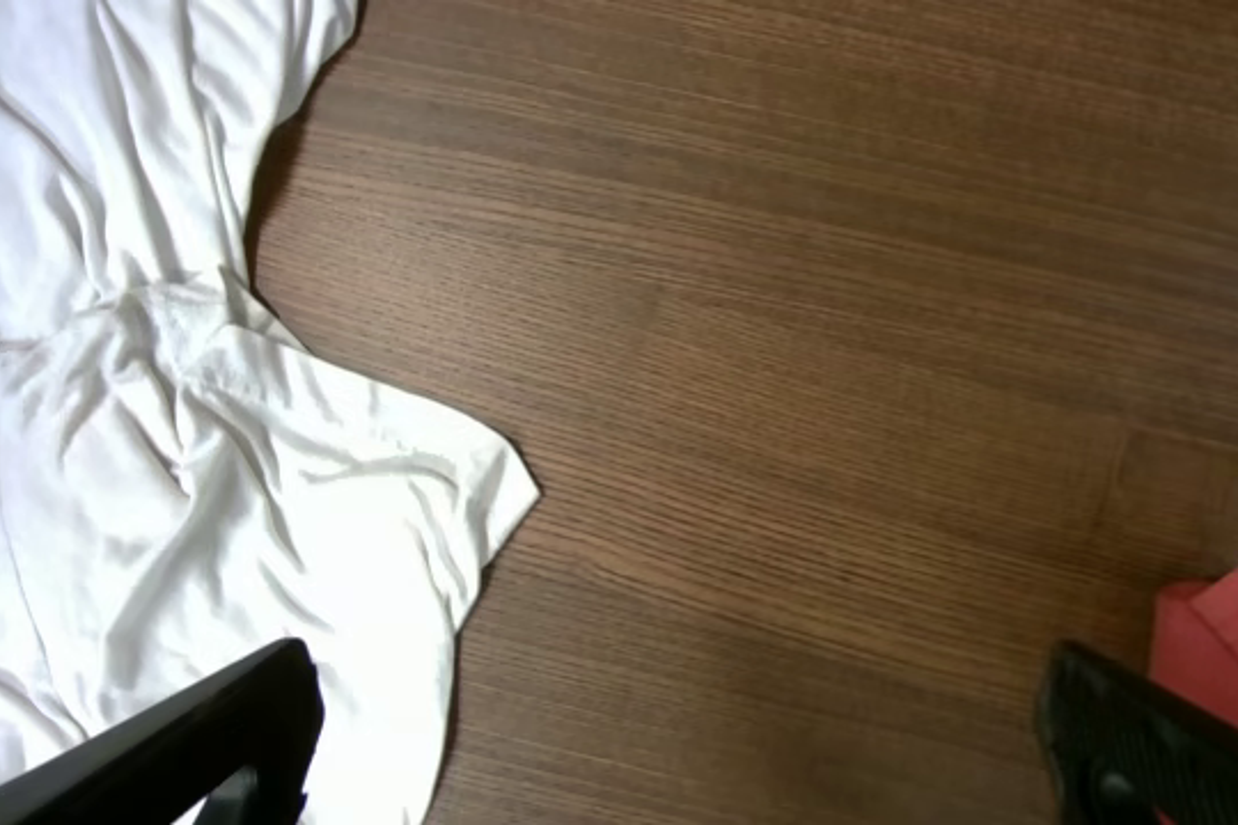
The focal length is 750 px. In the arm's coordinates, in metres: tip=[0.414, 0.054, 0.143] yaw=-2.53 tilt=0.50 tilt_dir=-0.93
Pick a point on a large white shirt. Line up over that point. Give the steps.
Large white shirt: pixel (221, 500)
Going straight down, the gripper lands at: (689, 537)
Gap right in the image ≈ -0.148 m
Gap up in the image ≈ 0.012 m
Image right, in the arm's axes = (cos(yaw), sin(yaw)) = (cos(-2.53), sin(-2.53)) = (-0.819, -0.574)
Image up, in the arm's axes = (-sin(yaw), cos(yaw)) = (0.574, -0.819)
Move = gap right × image right + gap up × image up = -0.148 × (-0.819, -0.574) + 0.012 × (0.574, -0.819) = (0.128, 0.075) m
Target = tip + move = (0.414, 0.054) + (0.128, 0.075) = (0.542, 0.129) m
Distance to move = √(0.128² + 0.075²) = 0.148 m
Already lined up (within 0.02 m)? 0.148 ≥ 0.02, so no
